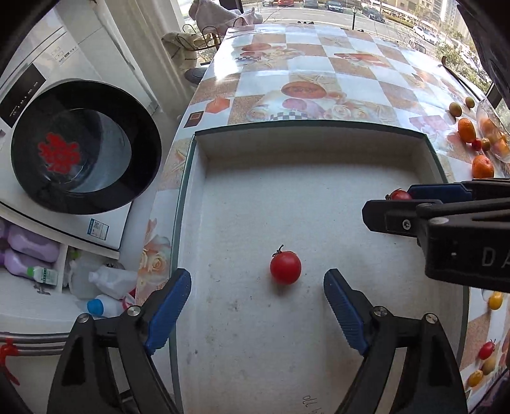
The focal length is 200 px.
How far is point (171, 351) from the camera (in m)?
0.09
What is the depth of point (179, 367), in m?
0.09
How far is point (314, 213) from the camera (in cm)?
14.0
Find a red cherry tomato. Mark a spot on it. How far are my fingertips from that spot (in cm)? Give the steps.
Where the fingertips would meet: at (256, 268), depth ≈ 13.1 cm
Red cherry tomato: at (286, 263), depth ≈ 11.5 cm
Forward = object depth − fingertip depth = 11.5 − 13.1 = -1.6 cm
Right of the fingertips ≈ 1.8 cm
Down from the fingertips ≈ -0.7 cm
Total distance = √(forward² + right² + down²) = √((-1.6)² + 1.8² + (-0.7)²) = 2.5 cm
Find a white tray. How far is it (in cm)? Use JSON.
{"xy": [259, 345], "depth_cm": 11.3}
